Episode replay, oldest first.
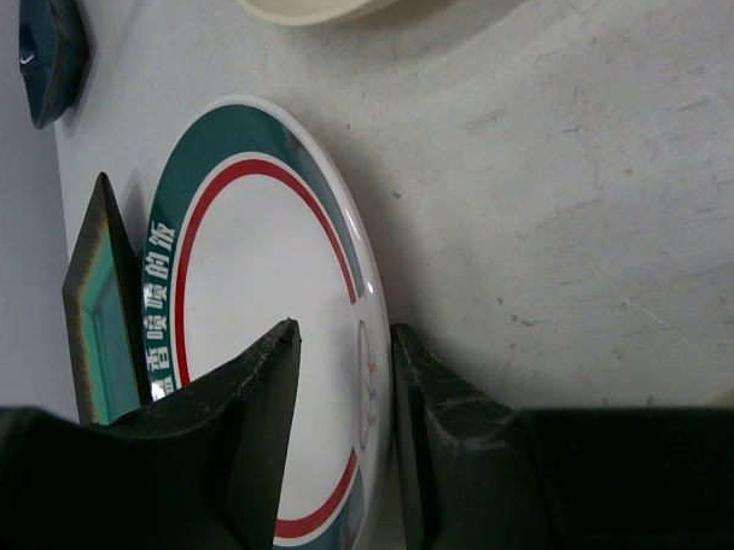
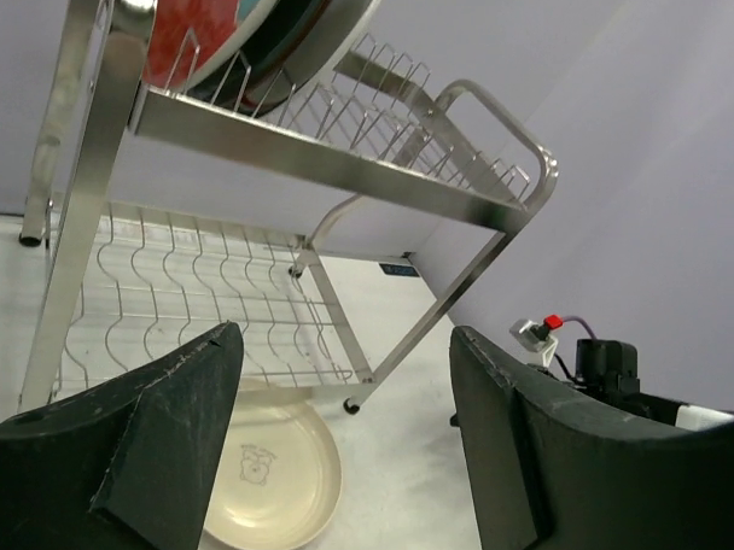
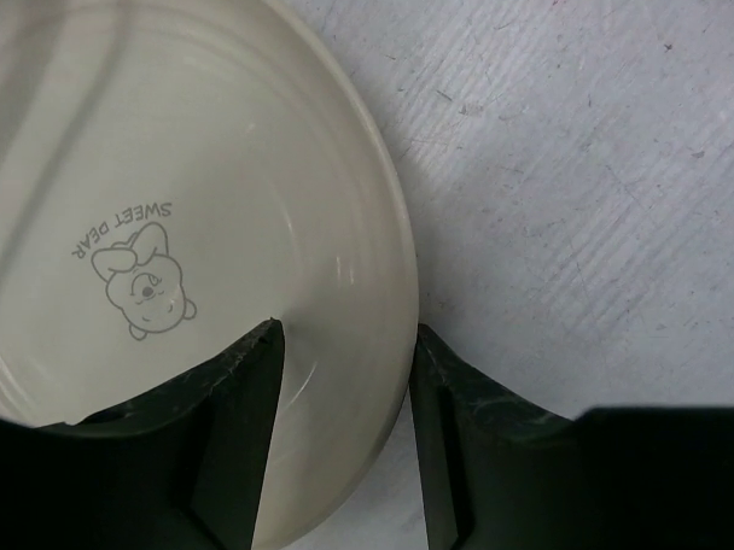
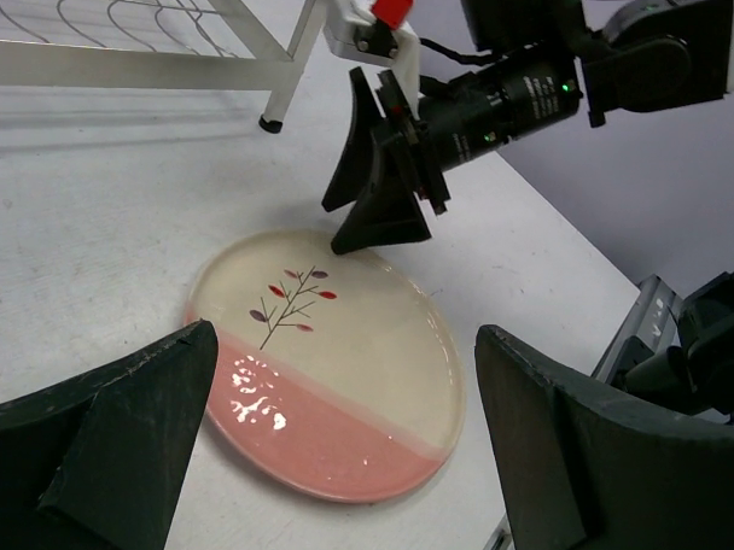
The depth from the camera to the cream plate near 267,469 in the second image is 52.5 cm.
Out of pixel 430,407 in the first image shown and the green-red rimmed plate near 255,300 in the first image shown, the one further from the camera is the green-red rimmed plate near 255,300 in the first image shown.
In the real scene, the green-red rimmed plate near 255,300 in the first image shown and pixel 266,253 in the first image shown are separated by 2.3 cm, point to point.
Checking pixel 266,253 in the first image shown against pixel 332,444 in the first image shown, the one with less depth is pixel 332,444 in the first image shown.
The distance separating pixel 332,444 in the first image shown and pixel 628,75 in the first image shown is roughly 13.9 cm.
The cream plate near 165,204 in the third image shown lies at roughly 15.5 cm from the camera.
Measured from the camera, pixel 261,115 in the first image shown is 16.1 cm away.
